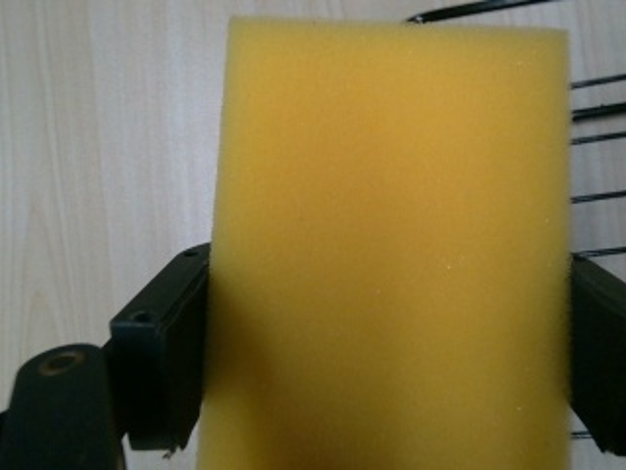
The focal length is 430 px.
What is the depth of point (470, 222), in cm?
6.9
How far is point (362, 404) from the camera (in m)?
0.068
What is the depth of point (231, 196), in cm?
7.3
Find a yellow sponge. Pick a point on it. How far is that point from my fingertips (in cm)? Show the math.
Where the fingertips would meet: pixel (367, 267), depth ≈ 11.2 cm
Yellow sponge: pixel (388, 326), depth ≈ 6.9 cm
Ahead = object depth − fingertip depth = 6.9 − 11.2 = -4.3 cm
Right of the fingertips ≈ 0.0 cm
Down from the fingertips ≈ 0.6 cm
Straight-line distance = √(ahead² + right² + down²) = √((-4.3)² + 0.0² + 0.6²) = 4.3 cm
